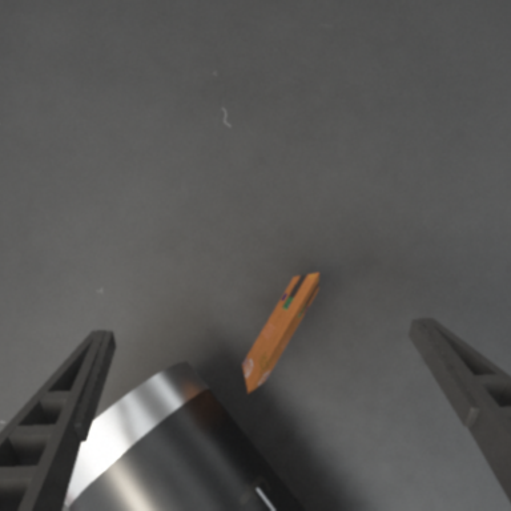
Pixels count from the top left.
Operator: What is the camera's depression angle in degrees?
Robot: 76°.
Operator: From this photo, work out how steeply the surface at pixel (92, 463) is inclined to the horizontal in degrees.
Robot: 4°.
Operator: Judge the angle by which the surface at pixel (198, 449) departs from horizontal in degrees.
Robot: 49°.
